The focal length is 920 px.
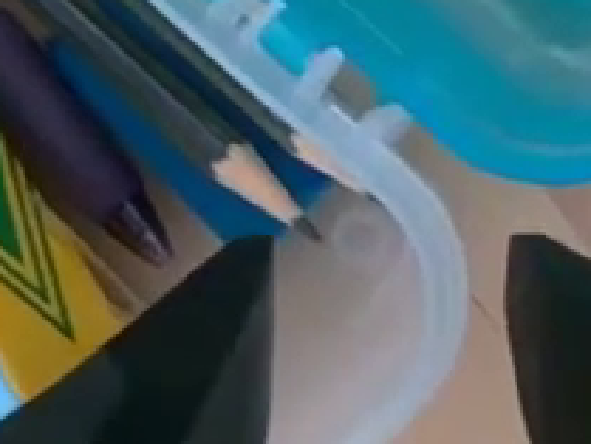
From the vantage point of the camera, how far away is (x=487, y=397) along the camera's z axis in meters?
0.136

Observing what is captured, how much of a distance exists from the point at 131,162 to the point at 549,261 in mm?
68

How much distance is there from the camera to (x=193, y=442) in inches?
2.59

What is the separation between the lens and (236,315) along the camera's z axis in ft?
0.262

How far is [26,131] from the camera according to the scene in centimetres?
13.5

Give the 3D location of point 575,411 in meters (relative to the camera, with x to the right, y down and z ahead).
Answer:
(0.028, 0.018, 0.091)

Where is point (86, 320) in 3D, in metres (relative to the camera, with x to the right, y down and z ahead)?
(-0.028, 0.013, 0.125)

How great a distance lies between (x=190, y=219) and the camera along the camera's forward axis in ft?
0.453

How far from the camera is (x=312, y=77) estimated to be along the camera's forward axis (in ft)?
0.340

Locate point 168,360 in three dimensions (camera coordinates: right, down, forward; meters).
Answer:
(-0.010, 0.010, 0.072)

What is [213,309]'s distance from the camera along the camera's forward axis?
0.081 meters

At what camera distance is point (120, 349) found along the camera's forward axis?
0.074 meters

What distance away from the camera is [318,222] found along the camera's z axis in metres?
0.133
